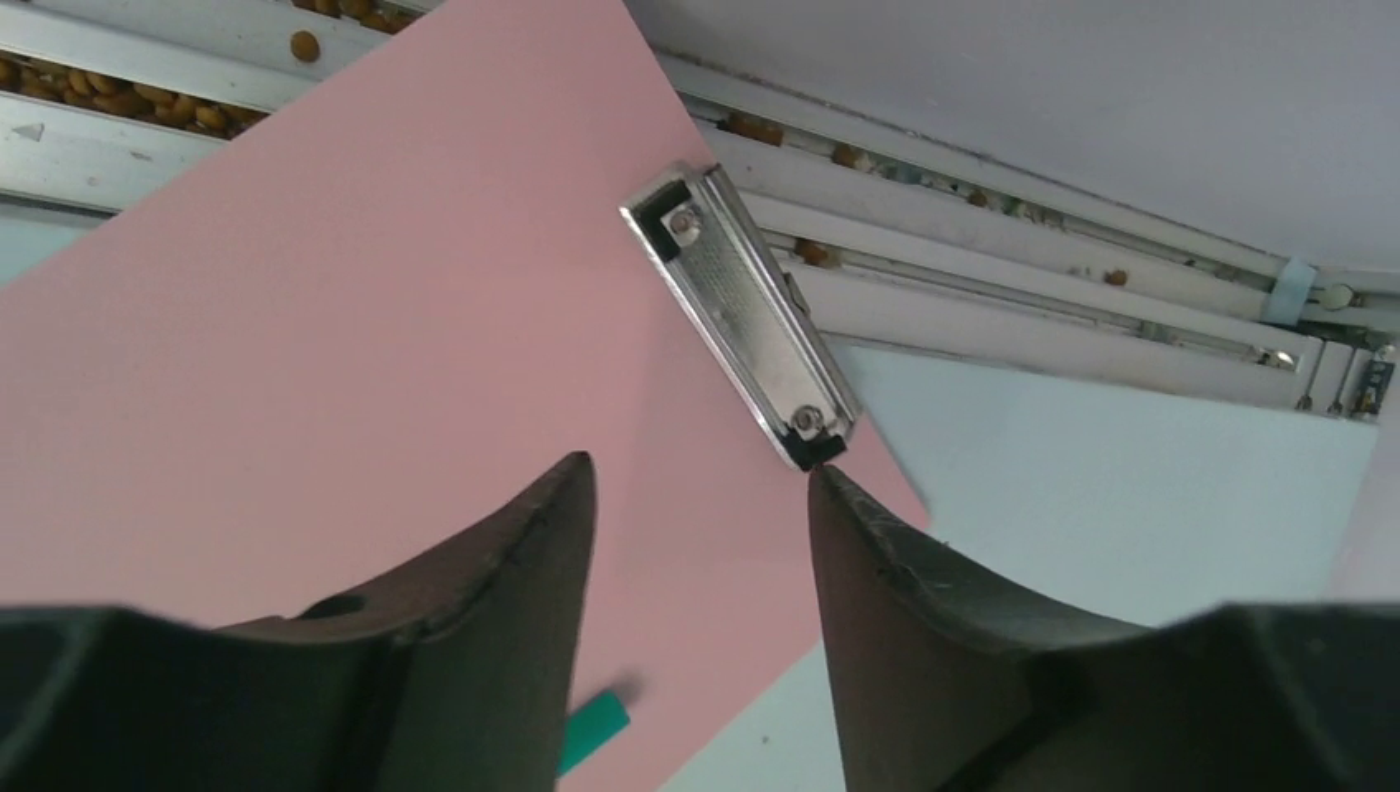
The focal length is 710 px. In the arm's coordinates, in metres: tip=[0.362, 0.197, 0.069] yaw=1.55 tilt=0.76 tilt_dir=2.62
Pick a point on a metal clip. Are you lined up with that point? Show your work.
Metal clip: at (697, 231)
Spot straight below the gripper: (614, 420)
Offset right in the image ≈ 0.023 m
Offset up in the image ≈ 0.051 m
Image right, in the arm's axes = (cos(yaw), sin(yaw)) = (cos(1.55), sin(1.55)) = (0.021, 1.000)
Image up, in the arm's axes = (-sin(yaw), cos(yaw)) = (-1.000, 0.021)
Move = offset right × image right + offset up × image up = 0.023 × (0.021, 1.000) + 0.051 × (-1.000, 0.021) = (-0.051, 0.024) m
New position = tip + move = (0.362, 0.197) + (-0.051, 0.024) = (0.311, 0.221) m
Distance to move = √((-0.051)² + 0.024²) = 0.056 m
Lined up (within 0.02 m)? 0.056 ≥ 0.02, so no
